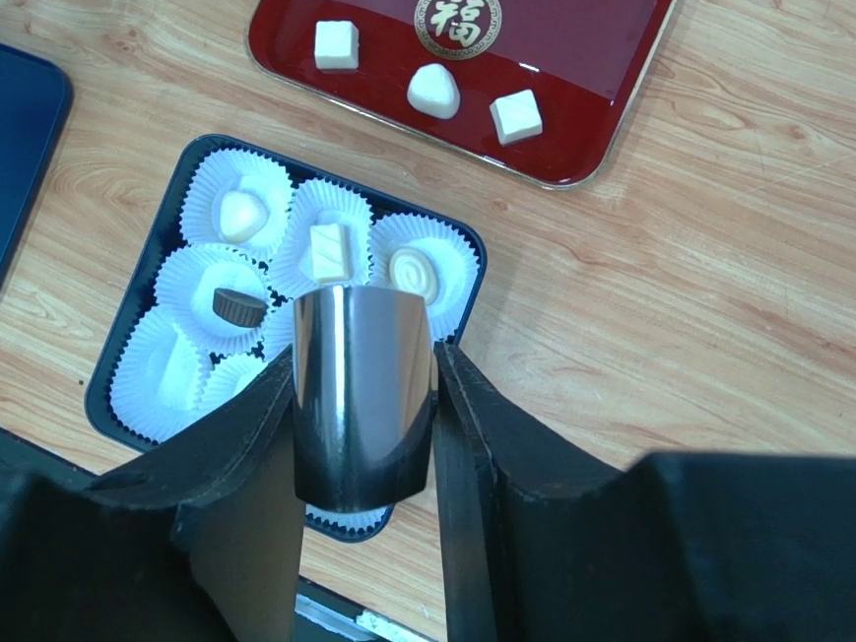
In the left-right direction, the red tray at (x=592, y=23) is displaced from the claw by 13.9 cm right.
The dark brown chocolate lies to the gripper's left.
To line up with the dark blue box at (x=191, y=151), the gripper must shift left.
